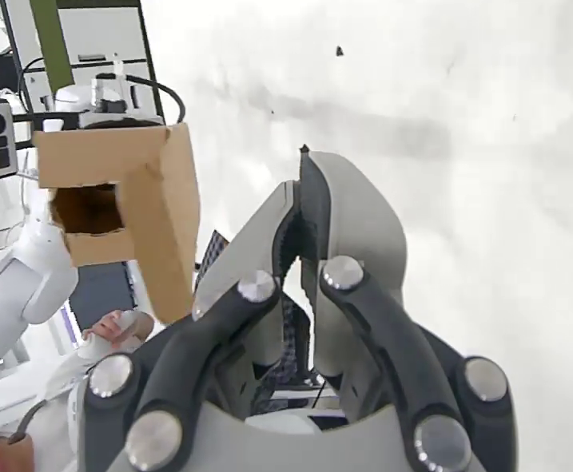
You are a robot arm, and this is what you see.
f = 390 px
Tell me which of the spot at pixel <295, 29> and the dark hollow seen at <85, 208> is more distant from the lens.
The spot at pixel <295, 29>.
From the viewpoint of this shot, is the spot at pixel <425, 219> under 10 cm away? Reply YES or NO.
NO.
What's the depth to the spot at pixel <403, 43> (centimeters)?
Around 21.6 cm.
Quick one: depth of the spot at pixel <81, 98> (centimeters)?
Around 42.4 cm.
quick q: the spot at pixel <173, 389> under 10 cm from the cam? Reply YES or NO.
YES.
